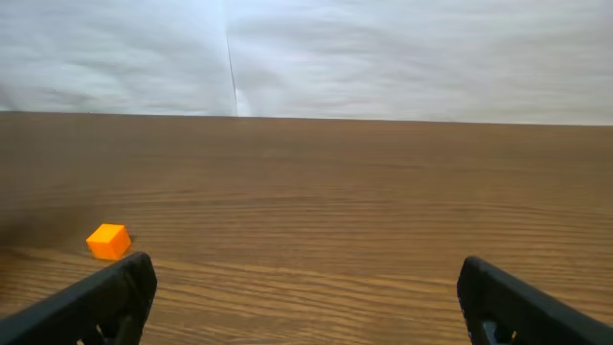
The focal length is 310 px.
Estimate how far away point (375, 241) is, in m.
0.34
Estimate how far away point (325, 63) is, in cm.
58.2
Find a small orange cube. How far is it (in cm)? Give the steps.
Pixel: (109, 242)
Opposite edges: (96, 256), (124, 227)
Span in pixels = √((124 - 96)² + (256 - 227)²) = 40 px
Actual span ≈ 4.1 cm
Depth = focal length × actual span / span in pixels = 310 × 4.1 / 40 = 31.8 cm
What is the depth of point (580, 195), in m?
0.40
